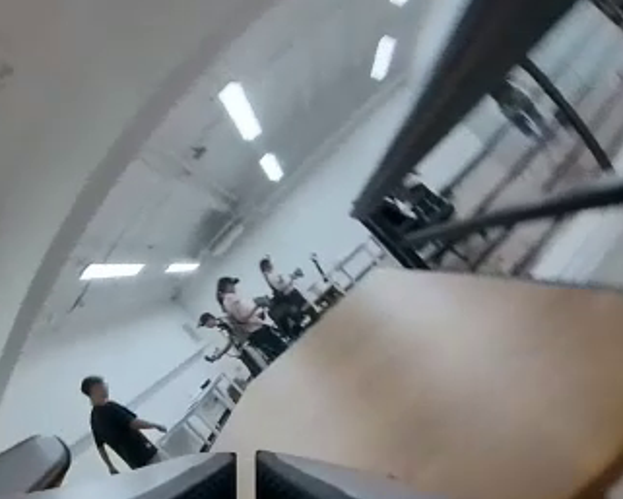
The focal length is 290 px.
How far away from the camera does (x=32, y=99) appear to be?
58.44 inches

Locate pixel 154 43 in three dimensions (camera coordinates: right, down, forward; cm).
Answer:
(-86.5, -130.9, 149.6)

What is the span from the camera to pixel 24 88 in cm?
148.5

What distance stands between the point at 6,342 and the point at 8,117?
6.012ft

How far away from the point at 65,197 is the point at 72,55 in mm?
1063

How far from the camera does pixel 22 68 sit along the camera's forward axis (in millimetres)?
1488

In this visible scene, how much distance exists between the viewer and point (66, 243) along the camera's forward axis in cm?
159.2

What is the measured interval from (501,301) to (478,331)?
0.055 metres

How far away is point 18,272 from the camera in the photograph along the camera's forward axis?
1450 millimetres

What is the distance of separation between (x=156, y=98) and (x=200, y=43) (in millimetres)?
410

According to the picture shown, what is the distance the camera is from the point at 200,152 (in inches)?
141.99

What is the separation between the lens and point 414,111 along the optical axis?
492 mm

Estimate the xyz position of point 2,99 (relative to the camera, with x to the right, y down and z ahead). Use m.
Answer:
(-2.312, -1.374, 1.476)

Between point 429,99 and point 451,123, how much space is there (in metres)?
0.051

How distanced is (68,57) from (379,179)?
226.8cm

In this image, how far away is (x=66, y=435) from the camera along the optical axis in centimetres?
234.8

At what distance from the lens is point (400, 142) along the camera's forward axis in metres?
0.607

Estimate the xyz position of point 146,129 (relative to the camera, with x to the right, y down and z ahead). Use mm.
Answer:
(-981, -798, 1627)
